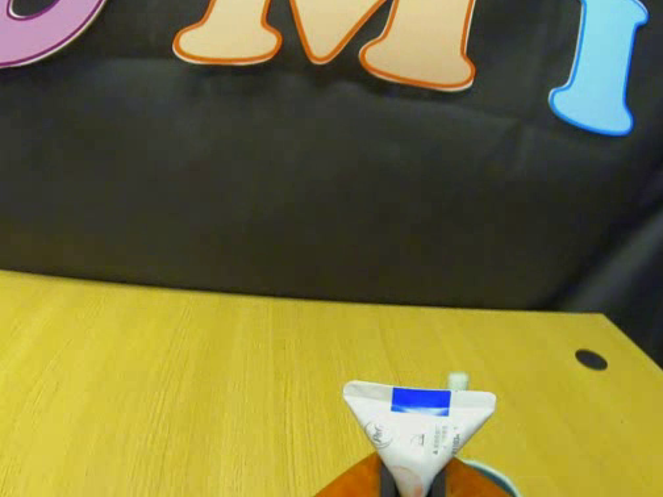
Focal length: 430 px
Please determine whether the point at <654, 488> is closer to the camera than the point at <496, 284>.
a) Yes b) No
a)
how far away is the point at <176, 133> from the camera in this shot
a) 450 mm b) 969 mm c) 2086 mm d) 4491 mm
a)
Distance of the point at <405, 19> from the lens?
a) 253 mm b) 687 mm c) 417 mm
c)
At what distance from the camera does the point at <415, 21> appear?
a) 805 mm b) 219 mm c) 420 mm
c)
